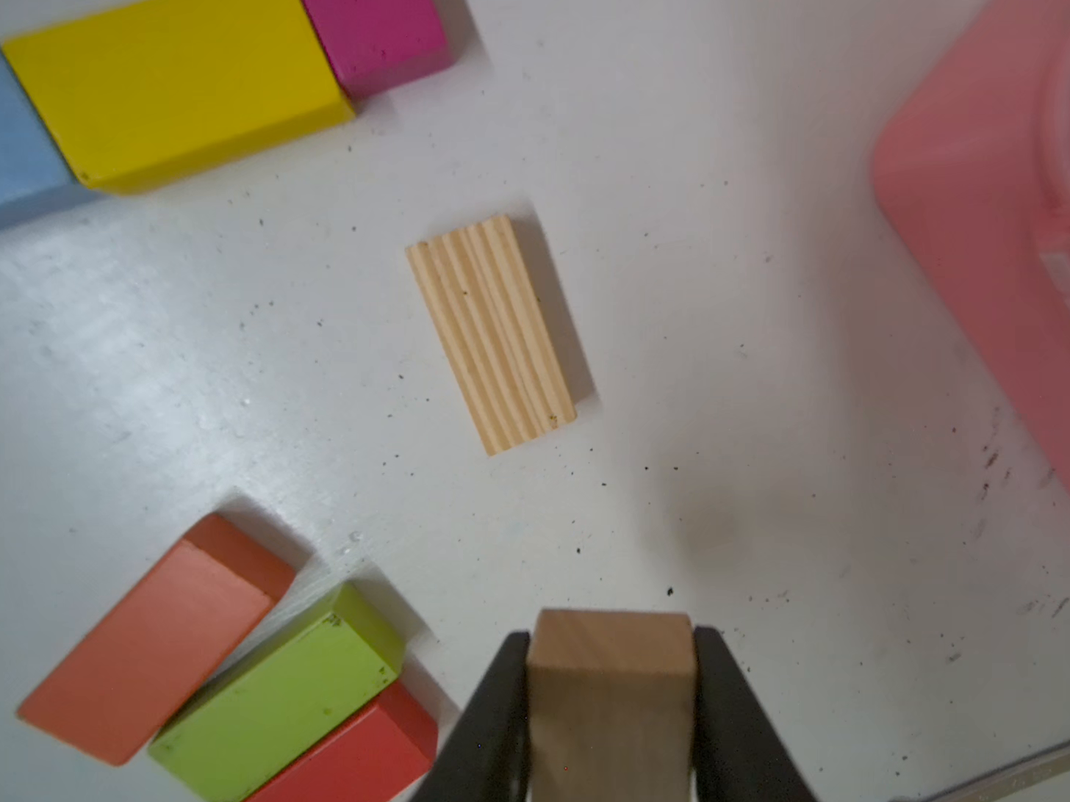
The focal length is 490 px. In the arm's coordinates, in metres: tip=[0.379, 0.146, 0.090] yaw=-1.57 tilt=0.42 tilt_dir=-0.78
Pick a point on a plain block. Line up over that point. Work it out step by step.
Plain block: pixel (612, 713)
Where the gripper would land: (607, 662)
Gap right in the image ≈ -0.004 m
Gap up in the image ≈ 0.003 m
Image right, in the arm's axes = (cos(yaw), sin(yaw)) = (cos(-1.57), sin(-1.57)) = (0.001, -1.000)
Image up, in the arm's axes = (-sin(yaw), cos(yaw)) = (1.000, 0.001)
Move = gap right * image right + gap up * image up = -0.004 * (0.001, -1.000) + 0.003 * (1.000, 0.001) = (0.003, 0.004) m
Goal = tip + move = (0.379, 0.146) + (0.003, 0.004) = (0.382, 0.150) m
Distance to move = sqrt(0.003^2 + 0.004^2) = 0.005 m
Already lined up (within 0.02 m)? 0.005 < 0.02, so yes
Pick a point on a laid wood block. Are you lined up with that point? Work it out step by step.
Laid wood block: pixel (492, 335)
Where the gripper would land: (607, 662)
Gap right in the image ≈ -0.014 m
Gap up in the image ≈ 0.054 m
Image right, in the arm's axes = (cos(yaw), sin(yaw)) = (cos(-1.57), sin(-1.57)) = (0.001, -1.000)
Image up, in the arm's axes = (-sin(yaw), cos(yaw)) = (1.000, 0.001)
Move = gap right * image right + gap up * image up = -0.014 * (0.001, -1.000) + 0.054 * (1.000, 0.001) = (0.054, 0.014) m
Goal = tip + move = (0.379, 0.146) + (0.054, 0.014) = (0.433, 0.160) m
Distance to move = sqrt(0.054^2 + 0.014^2) = 0.056 m
Lined up (within 0.02 m)? 0.056 >= 0.02, so no
